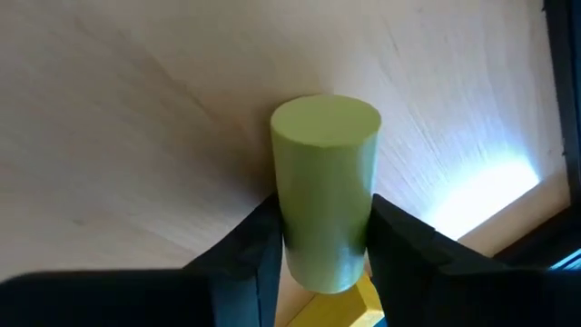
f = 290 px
<question>Judging by the image, how wide do you think the light-green cylinder block is, in cm?</question>
<answer>2.8 centimetres.</answer>
<question>How long is the light-green cylinder block physically, in cm?</question>
<answer>6.6 centimetres.</answer>
